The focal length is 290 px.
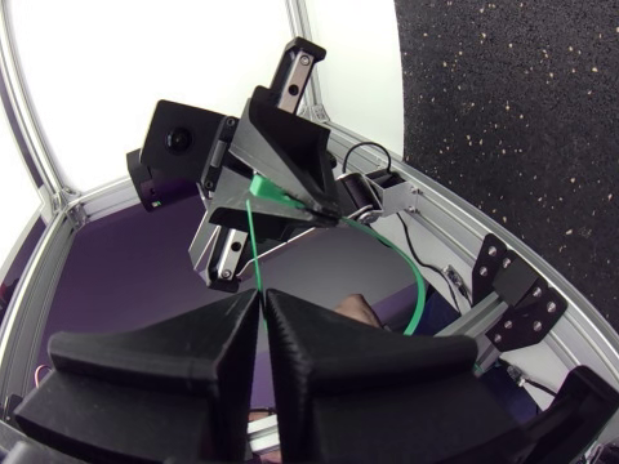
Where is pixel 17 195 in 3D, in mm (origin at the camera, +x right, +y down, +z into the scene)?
(-636, -73, 399)

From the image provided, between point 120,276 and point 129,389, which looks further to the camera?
point 120,276

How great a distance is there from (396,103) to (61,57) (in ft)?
2.542

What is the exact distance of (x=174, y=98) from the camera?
624 mm

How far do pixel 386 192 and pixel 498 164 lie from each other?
19.9cm

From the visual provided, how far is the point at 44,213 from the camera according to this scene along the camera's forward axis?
1.664ft

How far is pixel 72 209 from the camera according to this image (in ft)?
1.939

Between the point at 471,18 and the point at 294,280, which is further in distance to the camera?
the point at 294,280

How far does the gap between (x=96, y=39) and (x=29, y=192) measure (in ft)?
1.343

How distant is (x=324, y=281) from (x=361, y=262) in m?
0.265

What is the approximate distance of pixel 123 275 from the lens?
61.82 inches

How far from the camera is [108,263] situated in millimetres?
1633

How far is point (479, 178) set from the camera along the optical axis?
14.29 inches

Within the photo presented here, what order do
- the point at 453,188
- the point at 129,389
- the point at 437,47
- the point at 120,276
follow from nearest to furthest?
the point at 129,389, the point at 437,47, the point at 453,188, the point at 120,276

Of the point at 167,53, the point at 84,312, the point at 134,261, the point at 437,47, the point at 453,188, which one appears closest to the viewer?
the point at 437,47

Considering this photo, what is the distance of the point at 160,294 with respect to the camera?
149.2 centimetres

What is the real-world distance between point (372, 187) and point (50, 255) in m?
0.693

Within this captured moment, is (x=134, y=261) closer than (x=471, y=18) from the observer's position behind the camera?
No

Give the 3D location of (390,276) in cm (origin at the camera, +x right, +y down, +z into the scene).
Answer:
(47.0, 25.8, 164.6)

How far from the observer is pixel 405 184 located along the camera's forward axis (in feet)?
1.581

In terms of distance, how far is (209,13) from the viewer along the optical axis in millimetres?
535

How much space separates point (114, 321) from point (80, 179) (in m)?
1.071

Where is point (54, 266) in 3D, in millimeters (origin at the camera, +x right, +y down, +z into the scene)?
(-566, 88, 473)
